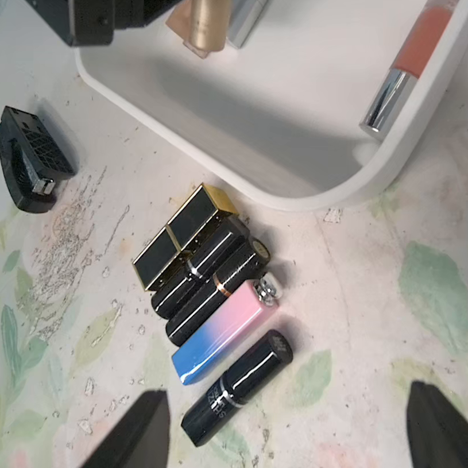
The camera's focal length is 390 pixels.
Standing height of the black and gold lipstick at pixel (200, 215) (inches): 0.9
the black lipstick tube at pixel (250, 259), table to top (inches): 0.8
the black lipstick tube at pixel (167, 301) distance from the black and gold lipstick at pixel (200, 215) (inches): 2.2
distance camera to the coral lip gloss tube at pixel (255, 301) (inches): 8.6
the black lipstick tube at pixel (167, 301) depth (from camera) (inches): 9.7
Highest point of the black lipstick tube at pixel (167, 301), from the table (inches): 0.8
